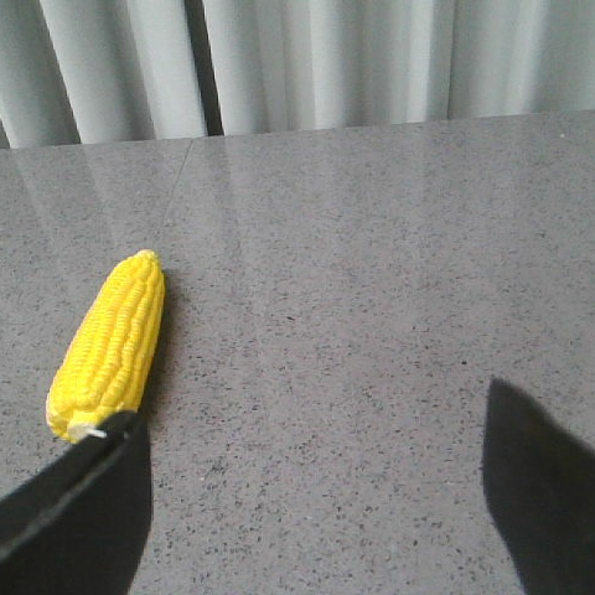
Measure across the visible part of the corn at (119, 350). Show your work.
Real size ≈ 4.9 cm
Endpoints: (77, 330), (148, 364)
Size in the image = sqrt((148 - 77)^2 + (364 - 330)^2) = 79 px
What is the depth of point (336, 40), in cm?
67.8
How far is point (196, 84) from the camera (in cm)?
71.8
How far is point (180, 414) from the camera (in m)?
0.38
